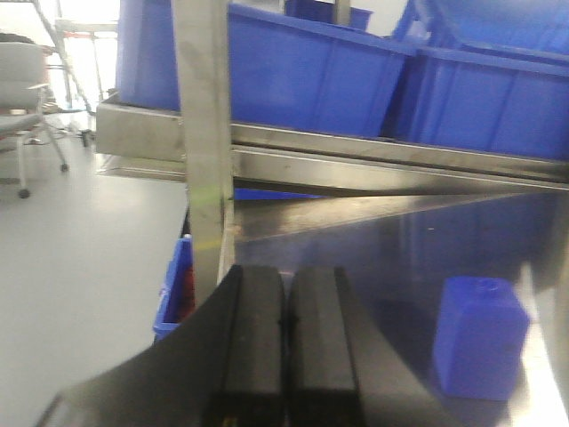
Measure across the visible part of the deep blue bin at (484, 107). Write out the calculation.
True size ≈ 14.7 cm
Edges: (479, 149), (491, 56)
Size in the image = √((491 − 479)² + (149 − 56)²) = 94 px
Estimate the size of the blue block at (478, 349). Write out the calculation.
True size ≈ 8.1 cm
Edges: (471, 397), (490, 278)
Size in the image = √((490 − 471)² + (397 − 278)²) = 121 px
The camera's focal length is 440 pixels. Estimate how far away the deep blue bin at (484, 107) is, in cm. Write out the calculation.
Distance from the camera = focal length × true size / size in the image = 440 × 14.7 / 94 = 68.8 cm
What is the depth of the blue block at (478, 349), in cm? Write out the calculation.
Distance from the camera = focal length × true size / size in the image = 440 × 8.1 / 121 = 29.5 cm
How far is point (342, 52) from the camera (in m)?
0.694
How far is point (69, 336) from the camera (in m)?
1.408
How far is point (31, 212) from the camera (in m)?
2.272
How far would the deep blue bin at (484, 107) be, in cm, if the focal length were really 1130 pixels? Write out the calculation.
Distance from the camera = focal length × true size / size in the image = 1130 × 14.7 / 94 = 176.7 cm
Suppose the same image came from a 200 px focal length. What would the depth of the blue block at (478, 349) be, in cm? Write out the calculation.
Distance from the camera = focal length × true size / size in the image = 200 × 8.1 / 121 = 13.4 cm
